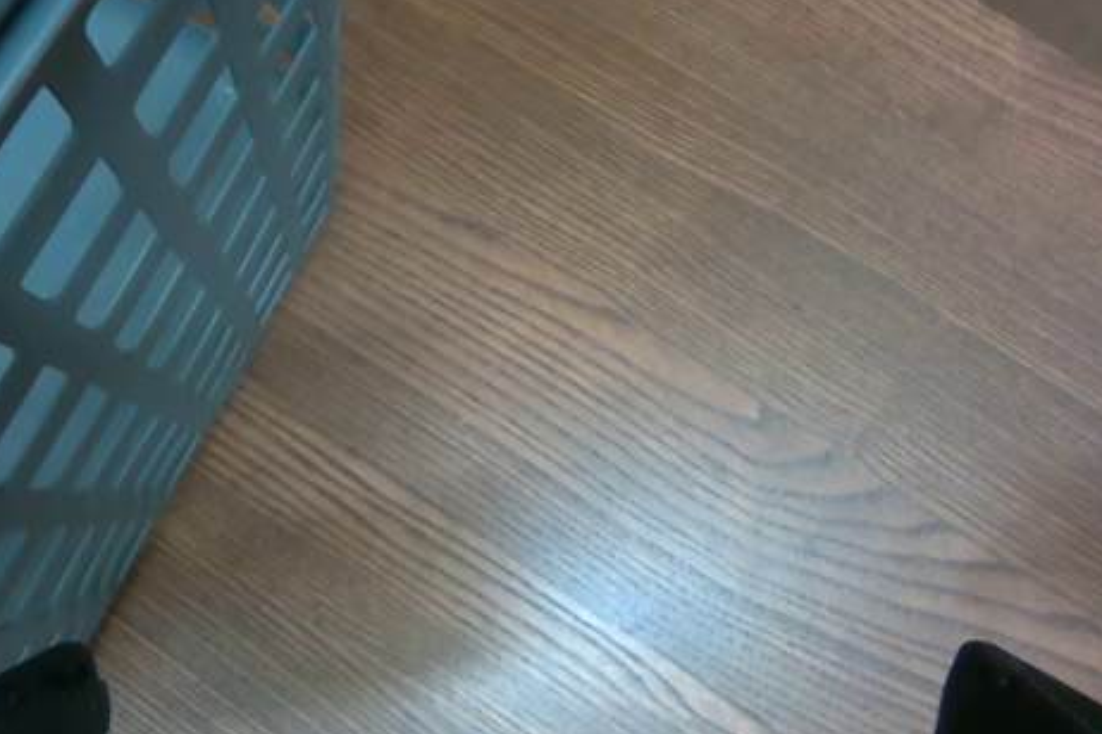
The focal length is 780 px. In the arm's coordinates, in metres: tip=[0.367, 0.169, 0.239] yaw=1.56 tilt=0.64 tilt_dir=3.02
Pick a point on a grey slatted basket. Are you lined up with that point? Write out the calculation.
Grey slatted basket: at (1, 287)
Going straight down, the gripper lands at: (433, 595)
Error right in the image ≈ -0.071 m
Error up in the image ≈ 0.054 m
Image right, in the arm's axes = (cos(yaw), sin(yaw)) = (cos(1.56), sin(1.56)) = (0.011, 1.000)
Image up, in the arm's axes = (-sin(yaw), cos(yaw)) = (-1.000, 0.011)
Move = error right × image right + error up × image up = -0.071 × (0.011, 1.000) + 0.054 × (-1.000, 0.011) = (-0.055, -0.070) m
Goal = tip + move = (0.367, 0.169) + (-0.055, -0.070) = (0.312, 0.099) m
Distance to move = √((-0.055)² + (-0.070)²) = 0.089 m
Lined up (within 0.02 m)? 0.089 ≥ 0.02, so no
